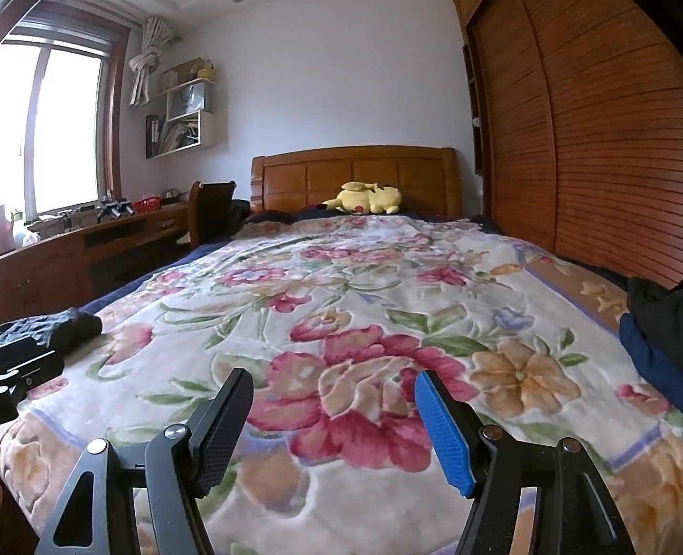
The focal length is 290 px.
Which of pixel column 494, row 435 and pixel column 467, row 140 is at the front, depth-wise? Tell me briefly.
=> Going with pixel column 494, row 435.
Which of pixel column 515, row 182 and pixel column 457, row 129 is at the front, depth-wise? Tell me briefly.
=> Going with pixel column 515, row 182.
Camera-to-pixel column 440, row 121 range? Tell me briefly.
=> Estimated at 6.3 ft.
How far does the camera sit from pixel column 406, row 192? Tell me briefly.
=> Roughly 6.5 ft.
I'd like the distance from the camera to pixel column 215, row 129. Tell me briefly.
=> The depth is 6.6 ft.
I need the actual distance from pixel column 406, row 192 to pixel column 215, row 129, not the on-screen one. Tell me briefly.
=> About 5.2 ft.
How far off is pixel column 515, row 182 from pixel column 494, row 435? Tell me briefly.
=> approx 4.0 ft
